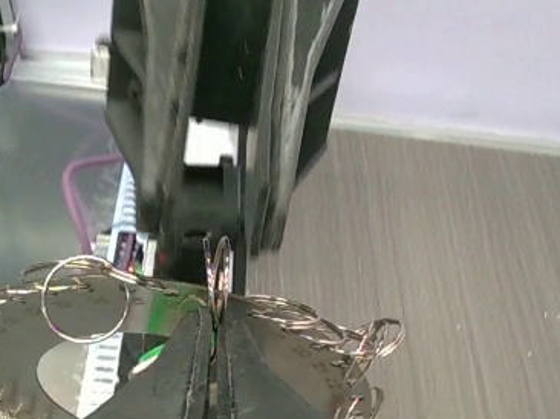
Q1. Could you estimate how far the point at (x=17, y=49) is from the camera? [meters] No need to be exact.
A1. About 0.72 meters from the camera.

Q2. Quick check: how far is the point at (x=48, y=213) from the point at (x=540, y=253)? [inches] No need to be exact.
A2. About 21 inches.

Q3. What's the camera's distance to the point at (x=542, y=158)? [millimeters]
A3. 806 millimeters, roughly.

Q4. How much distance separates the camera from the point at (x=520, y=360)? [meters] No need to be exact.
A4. About 0.60 meters.

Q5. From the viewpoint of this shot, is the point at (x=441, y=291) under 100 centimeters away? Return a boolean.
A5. True

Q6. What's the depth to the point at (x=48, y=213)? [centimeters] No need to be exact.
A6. Looks like 60 centimeters.

